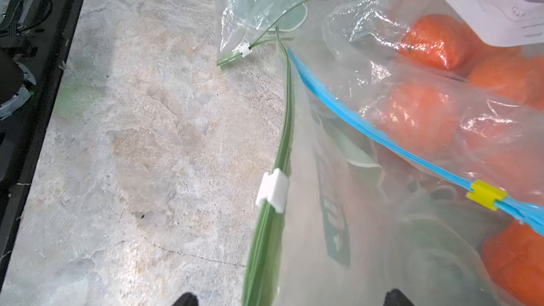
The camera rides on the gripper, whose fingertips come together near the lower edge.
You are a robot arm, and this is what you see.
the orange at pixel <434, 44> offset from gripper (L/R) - Right: 12.2cm.
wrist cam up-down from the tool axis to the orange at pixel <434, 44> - Up: 7.2cm.
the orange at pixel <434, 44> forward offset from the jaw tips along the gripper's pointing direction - 16.9cm.
